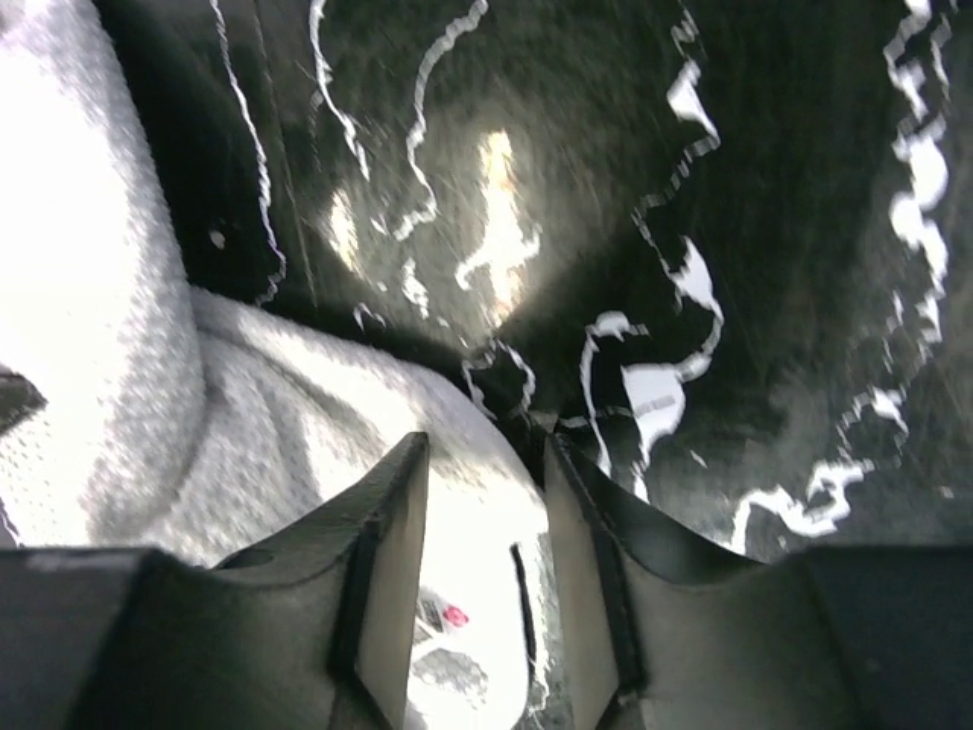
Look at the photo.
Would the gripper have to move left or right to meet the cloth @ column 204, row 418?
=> left
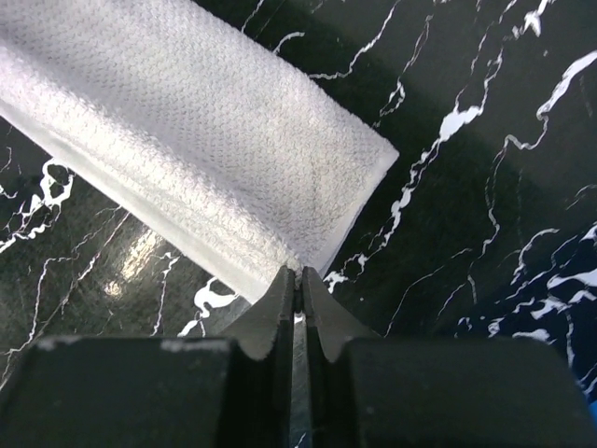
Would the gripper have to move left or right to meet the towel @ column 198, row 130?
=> left
